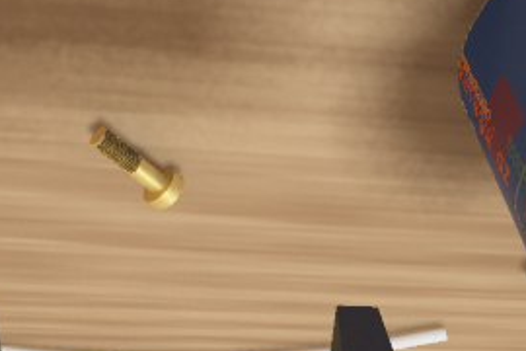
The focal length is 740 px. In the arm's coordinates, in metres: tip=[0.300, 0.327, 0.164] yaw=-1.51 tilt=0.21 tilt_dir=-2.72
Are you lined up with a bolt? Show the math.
Bolt: at (154, 178)
Spot straight below the gripper: (172, 11)
Gap right in the image ≈ -0.007 m
Gap up in the image ≈ -0.045 m
Image right, in the arm's axes = (cos(yaw), sin(yaw)) = (cos(-1.51), sin(-1.51)) = (0.061, -0.998)
Image up, in the arm's axes = (-sin(yaw), cos(yaw)) = (0.998, 0.061)
Move = gap right * image right + gap up * image up = -0.007 * (0.061, -0.998) + (-0.045) * (0.998, 0.061) = (-0.045, 0.004) m
Goal = tip + move = (0.300, 0.327) + (-0.045, 0.004) = (0.255, 0.331) m
Distance to move = sqrt((-0.045)^2 + 0.004^2) = 0.045 m
Lined up (within 0.02 m)? 0.045 >= 0.02, so no
